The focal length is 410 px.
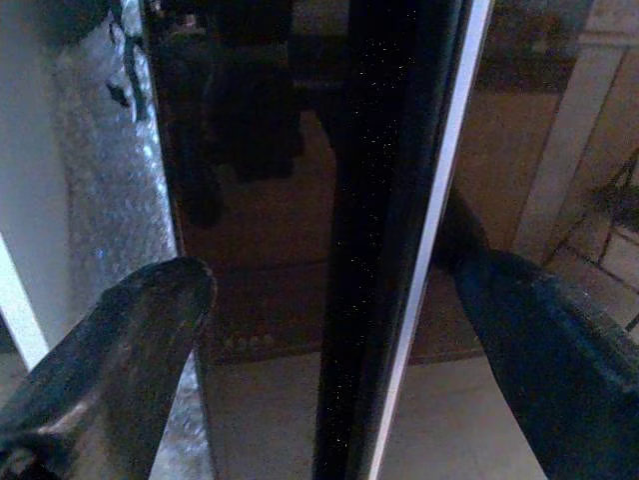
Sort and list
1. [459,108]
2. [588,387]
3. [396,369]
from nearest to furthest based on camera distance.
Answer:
[588,387] < [459,108] < [396,369]

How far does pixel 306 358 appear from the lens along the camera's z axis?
144mm

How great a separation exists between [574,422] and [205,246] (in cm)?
9.3

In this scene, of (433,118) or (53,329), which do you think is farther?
(53,329)

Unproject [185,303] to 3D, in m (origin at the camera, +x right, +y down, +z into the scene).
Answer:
(-0.027, 0.013, 0.079)

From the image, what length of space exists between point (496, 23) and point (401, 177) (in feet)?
0.126

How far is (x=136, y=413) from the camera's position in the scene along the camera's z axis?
6.3 cm

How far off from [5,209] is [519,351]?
0.272 m

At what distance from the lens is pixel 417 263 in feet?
0.348

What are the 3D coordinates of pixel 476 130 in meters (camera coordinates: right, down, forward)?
(0.036, -0.024, 0.093)

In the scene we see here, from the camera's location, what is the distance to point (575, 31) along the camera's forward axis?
0.085 metres

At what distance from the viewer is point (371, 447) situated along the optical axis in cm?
14.5

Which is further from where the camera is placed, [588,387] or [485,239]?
[485,239]

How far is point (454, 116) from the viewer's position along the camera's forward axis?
0.087 m

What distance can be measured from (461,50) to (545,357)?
6.0cm

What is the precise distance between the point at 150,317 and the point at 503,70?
88 mm

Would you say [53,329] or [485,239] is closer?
[485,239]

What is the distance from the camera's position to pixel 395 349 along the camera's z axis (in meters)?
0.119

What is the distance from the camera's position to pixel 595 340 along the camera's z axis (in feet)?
0.200

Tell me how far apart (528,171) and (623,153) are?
0.027m

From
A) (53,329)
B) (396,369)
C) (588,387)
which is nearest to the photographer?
(588,387)

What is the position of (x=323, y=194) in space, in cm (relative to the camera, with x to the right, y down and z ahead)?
(0.1, -1.1, 11.1)

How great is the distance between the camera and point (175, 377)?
74 millimetres
